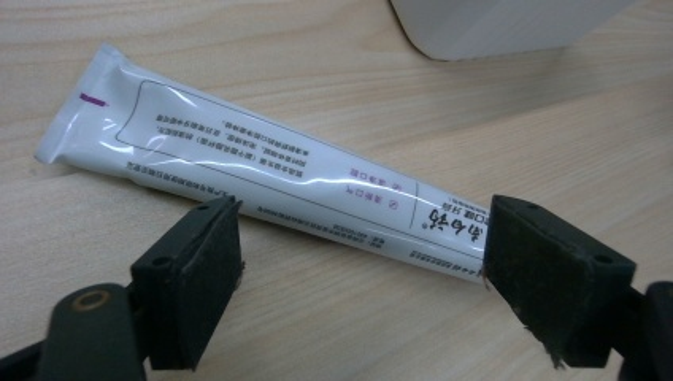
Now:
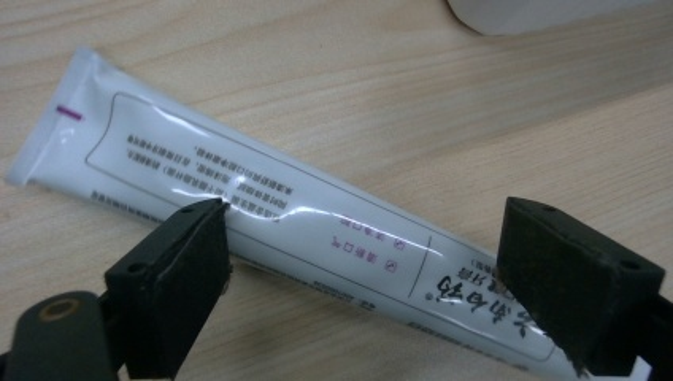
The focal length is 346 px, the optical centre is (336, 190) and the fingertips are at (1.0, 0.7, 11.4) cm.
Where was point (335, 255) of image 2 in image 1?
[349, 199]
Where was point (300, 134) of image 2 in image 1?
[305, 118]
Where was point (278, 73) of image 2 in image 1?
[283, 71]
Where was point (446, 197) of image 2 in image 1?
[419, 173]
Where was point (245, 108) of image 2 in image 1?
[256, 95]
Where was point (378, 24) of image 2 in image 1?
[358, 44]
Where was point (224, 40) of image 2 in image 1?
[239, 43]
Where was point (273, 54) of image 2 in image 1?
[278, 58]
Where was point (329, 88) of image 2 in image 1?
[323, 86]
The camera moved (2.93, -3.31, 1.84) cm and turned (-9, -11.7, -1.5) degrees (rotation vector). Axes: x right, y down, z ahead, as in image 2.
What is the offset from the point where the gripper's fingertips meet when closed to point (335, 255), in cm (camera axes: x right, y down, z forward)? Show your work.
Same point in image 1: (349, 199)
Lens distortion: small
Without the rotation = (349, 199) rotated by (9, 11.7, 1.5) degrees = (422, 145)
Parallax in y = 145 - 255 = -110 px
Pixels from centre = 145 - 190 = -45 px
Depth = (focal length * move down - pixels from centre * move ahead) / parallax = (346 * (-3.31) - (-45) * 1.84) / (-110) = (-1145.26 - (-82.8)) / (-110) = -1062.46 / (-110) = 9.7 cm
Right of the camera = (x - centre x) * depth / focal length = (335 - 336) * 9.7 / 346 = 0.0 cm
Down from the camera = (y - centre y) * depth / focal length = (255 - 190) * 9.7 / 346 = 1.8 cm
Offset = (right, down, depth) - fingertips = (0.0, 1.8, 9.7) - (1.0, 0.7, 11.4) = (-1.0, 1.1, -1.7) cm
Between the fingers? yes
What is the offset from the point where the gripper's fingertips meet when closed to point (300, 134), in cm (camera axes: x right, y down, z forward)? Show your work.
Same point in image 1: (305, 118)
Lens distortion: small
Without the rotation = (305, 118) rotated by (9, 11.7, 1.5) degrees = (379, 58)
Parallax in x = 379 - 300 = 79 px
Pixels from centre = 379 - 336 = 43 px
Depth = (focal length * move right - pixels from centre * move ahead) / parallax = (346 * 2.93 - 43 * 1.84) / 79 = (1013.78 - 79.12) / 79 = 934.66 / 79 = 11.8 cm
Right of the camera = (x - centre x) * depth / focal length = (300 - 336) * 11.8 / 346 = -1.2 cm
Down from the camera = (y - centre y) * depth / focal length = (134 - 190) * 11.8 / 346 = -1.9 cm
Offset = (right, down, depth) - fingertips = (-1.2, -1.9, 11.8) - (1.0, 0.7, 11.4) = (-2.2, -2.6, 0.4) cm
Between the fingers? no
